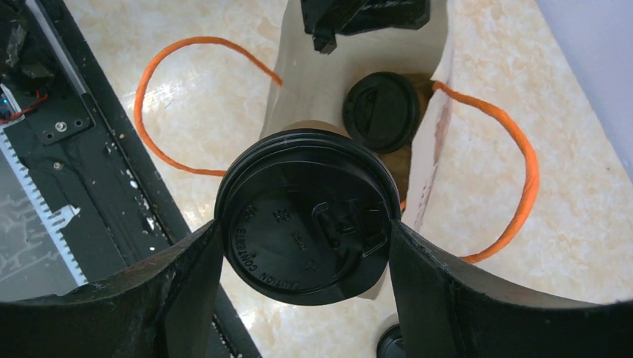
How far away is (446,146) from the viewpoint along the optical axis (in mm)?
530

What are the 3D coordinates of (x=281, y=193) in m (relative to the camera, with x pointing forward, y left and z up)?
(0.133, 0.014, -0.005)

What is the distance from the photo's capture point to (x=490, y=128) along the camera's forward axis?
0.544 meters

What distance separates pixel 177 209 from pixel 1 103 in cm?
26.9

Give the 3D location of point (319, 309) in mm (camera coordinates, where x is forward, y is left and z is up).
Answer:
(485, -3, -193)

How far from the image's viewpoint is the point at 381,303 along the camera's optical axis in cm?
49.9

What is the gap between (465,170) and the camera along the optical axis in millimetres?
533

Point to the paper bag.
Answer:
(313, 89)

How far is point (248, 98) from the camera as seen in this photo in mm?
488

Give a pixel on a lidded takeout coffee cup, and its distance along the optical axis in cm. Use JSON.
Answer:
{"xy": [303, 213], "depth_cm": 13.7}

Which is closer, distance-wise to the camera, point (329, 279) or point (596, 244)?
point (329, 279)

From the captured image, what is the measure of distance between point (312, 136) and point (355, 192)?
0.097ft

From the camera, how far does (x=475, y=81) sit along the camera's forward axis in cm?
54.5

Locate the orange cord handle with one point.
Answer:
(531,171)

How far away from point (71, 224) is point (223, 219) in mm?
422

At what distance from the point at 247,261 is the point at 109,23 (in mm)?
497

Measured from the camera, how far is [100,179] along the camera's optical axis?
448mm

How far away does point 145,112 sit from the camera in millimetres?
466

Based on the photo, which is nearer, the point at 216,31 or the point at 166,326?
the point at 166,326

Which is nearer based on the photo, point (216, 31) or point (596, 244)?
point (216, 31)
